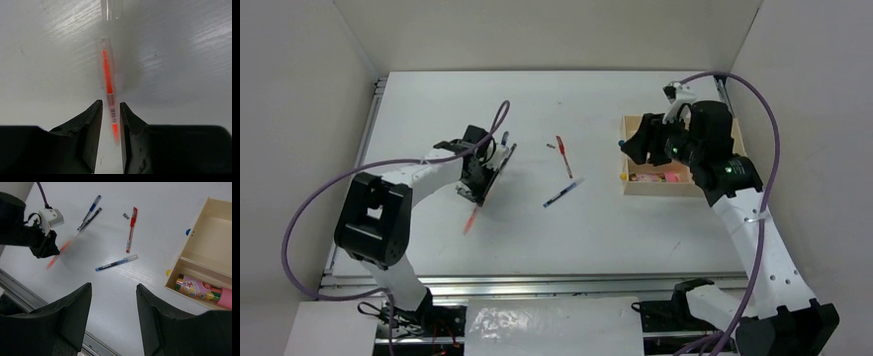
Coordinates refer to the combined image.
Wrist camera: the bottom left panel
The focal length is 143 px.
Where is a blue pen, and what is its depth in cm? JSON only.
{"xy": [116, 262], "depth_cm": 44.0}
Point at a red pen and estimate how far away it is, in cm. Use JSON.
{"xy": [131, 229], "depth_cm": 44.4}
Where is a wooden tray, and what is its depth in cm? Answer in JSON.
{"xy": [197, 264], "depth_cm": 29.7}
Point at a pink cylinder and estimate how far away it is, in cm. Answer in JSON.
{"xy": [203, 290], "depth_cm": 30.6}
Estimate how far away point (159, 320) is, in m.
0.065
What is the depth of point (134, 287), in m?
0.411
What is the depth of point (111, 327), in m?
0.414
